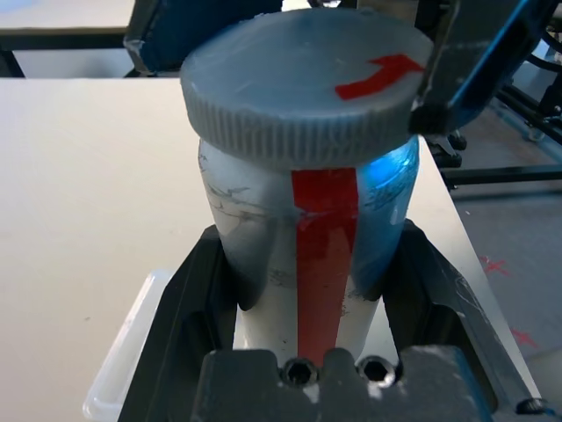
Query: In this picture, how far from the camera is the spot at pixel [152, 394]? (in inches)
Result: 2.4
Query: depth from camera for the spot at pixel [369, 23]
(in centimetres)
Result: 7.8
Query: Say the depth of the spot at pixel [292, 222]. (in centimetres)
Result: 7.1
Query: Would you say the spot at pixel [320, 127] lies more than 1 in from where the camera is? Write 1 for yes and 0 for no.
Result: 1
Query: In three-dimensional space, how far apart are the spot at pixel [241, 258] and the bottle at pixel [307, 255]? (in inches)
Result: 0.8
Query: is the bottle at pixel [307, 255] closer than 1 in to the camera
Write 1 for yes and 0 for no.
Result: 0
